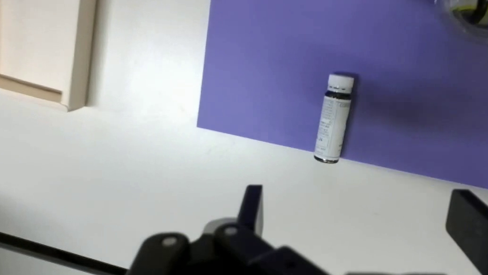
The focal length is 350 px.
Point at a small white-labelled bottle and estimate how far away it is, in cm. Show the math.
Pixel: (332, 123)
Opposite edges: (326, 163), (342, 74)
Apparent span = sqrt((342 - 326)^2 + (163 - 74)^2) = 90 px
Physical span ≈ 8.1 cm
Distance from the camera = focal length * physical span / apparent span = 350 * 8.1 / 90 = 31.5 cm
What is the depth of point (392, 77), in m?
0.32
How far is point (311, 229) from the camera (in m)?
0.37
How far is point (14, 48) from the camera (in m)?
0.31
